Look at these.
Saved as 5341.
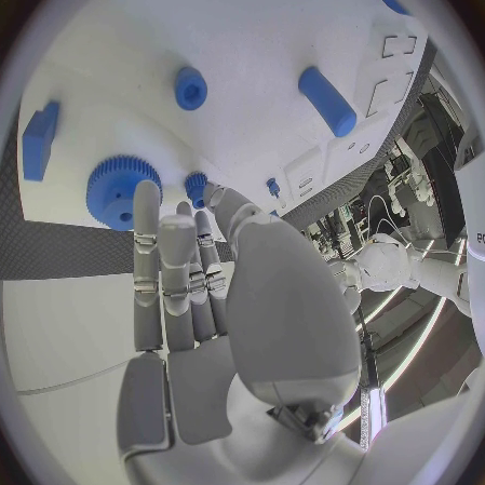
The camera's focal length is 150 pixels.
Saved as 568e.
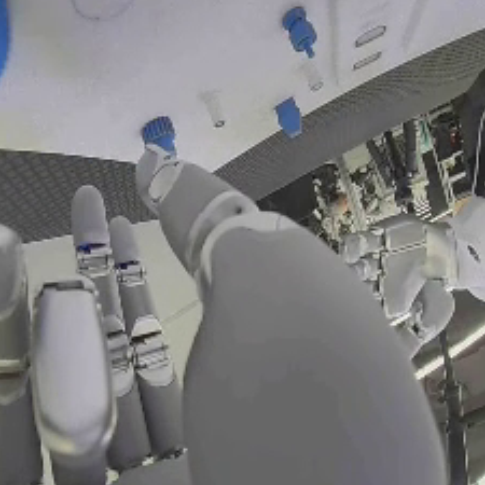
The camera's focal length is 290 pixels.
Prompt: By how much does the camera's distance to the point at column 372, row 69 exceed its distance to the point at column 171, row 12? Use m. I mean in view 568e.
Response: 0.141 m

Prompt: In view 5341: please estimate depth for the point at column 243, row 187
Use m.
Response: 0.177 m

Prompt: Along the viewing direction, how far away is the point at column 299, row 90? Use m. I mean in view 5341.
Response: 0.079 m

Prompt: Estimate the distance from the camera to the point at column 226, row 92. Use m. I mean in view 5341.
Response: 0.070 m

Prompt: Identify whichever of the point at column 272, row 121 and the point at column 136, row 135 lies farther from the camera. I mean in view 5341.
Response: The point at column 272, row 121

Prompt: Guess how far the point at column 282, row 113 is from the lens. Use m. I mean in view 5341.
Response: 0.098 m

